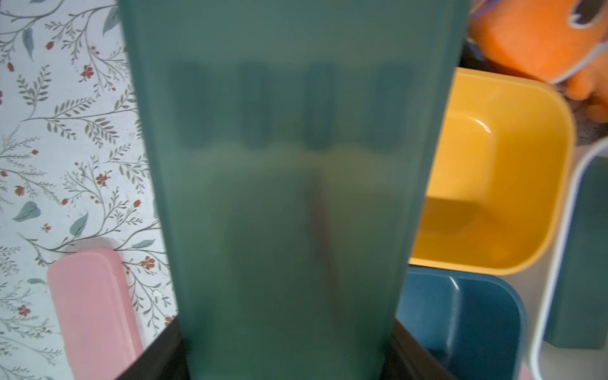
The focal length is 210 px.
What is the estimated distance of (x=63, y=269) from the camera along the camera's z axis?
232 millimetres

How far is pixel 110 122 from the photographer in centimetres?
24.3

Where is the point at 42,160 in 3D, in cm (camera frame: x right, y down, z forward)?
(-28.6, -3.0, 24.5)

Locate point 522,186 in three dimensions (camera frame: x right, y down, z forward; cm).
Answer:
(23.1, -0.1, 21.0)

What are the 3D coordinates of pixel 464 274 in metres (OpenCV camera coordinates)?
(0.172, 0.079, 0.207)

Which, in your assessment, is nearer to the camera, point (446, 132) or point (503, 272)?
point (503, 272)

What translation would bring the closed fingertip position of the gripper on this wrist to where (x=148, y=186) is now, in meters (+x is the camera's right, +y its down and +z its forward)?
(-0.165, -0.052, 0.153)

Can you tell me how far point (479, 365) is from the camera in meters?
0.222

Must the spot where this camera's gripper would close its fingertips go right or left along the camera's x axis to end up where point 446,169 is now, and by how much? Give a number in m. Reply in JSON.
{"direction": "right", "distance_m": 0.178}

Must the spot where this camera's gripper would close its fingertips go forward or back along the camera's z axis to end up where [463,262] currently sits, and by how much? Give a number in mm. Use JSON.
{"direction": "forward", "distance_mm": 105}

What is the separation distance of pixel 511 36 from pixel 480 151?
106mm

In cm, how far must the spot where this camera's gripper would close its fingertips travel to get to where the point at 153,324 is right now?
25.6

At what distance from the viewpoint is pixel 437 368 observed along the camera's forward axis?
0.066 metres

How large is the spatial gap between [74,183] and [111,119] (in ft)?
0.271

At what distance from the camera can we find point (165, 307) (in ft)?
0.848

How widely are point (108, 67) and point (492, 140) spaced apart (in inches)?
17.15

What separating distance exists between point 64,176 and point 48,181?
2.1cm

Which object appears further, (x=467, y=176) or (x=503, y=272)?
(x=467, y=176)

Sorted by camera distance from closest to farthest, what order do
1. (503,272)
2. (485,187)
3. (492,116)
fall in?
(503,272)
(492,116)
(485,187)

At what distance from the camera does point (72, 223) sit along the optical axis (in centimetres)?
25.1

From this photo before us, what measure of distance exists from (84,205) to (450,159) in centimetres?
42.5

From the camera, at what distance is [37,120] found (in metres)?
0.242

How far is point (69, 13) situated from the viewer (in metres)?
0.235

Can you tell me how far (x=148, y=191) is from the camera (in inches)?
9.80

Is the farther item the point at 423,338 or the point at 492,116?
the point at 423,338

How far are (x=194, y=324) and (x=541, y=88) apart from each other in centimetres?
28.5

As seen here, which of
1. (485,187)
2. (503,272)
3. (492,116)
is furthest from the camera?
(485,187)
